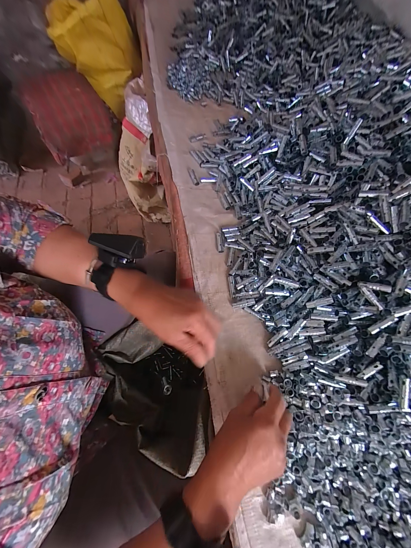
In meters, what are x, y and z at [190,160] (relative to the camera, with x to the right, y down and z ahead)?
(-0.033, -0.251, 0.474)

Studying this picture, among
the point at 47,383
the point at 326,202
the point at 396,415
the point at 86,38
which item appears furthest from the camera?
the point at 86,38

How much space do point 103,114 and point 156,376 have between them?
3.080ft

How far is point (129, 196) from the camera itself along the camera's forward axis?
3.118 feet

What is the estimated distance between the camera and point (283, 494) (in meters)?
0.28

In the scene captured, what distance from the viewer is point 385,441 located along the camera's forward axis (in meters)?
0.28

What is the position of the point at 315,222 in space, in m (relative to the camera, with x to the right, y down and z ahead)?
(0.191, -0.089, 0.373)

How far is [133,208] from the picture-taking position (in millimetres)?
968

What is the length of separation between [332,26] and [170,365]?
1053mm

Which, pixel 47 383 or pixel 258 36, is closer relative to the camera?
pixel 47 383

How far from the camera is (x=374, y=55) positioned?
50.7 cm

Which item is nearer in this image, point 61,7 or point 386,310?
point 386,310

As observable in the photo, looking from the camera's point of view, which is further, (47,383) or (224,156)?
(224,156)

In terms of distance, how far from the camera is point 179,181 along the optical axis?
17.74 inches

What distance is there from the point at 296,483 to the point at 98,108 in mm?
1133

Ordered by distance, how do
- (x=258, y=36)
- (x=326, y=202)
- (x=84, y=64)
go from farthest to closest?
(x=84, y=64) > (x=258, y=36) > (x=326, y=202)

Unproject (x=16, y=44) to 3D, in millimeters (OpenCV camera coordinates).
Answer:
(-709, -858, 804)

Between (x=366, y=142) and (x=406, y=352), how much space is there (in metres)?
0.34

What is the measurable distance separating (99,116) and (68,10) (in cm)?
24.9

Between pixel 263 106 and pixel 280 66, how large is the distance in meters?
0.12

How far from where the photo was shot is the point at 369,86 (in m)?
0.41

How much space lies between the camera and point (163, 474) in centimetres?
31.7

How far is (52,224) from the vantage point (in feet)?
0.94
